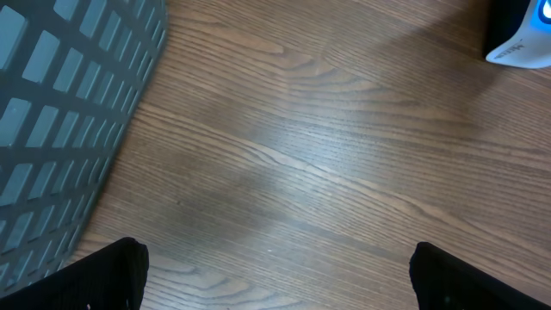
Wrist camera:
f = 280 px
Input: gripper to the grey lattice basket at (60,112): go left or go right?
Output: left
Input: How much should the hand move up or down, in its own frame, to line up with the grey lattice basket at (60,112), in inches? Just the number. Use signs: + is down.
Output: -0.8
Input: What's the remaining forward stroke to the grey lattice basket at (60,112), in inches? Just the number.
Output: 3.8
